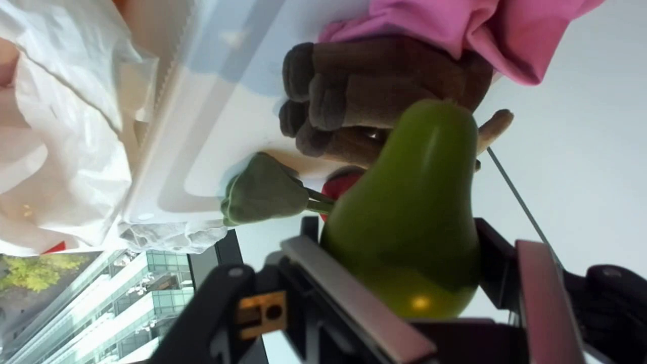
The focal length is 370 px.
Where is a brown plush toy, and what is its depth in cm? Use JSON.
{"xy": [354, 81], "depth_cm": 19.6}
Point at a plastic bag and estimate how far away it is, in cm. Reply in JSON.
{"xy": [68, 183], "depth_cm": 25.8}
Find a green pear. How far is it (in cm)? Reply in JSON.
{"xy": [398, 235], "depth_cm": 12.7}
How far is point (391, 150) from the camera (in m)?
0.140
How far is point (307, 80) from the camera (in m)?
0.204
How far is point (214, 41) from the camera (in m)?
0.192
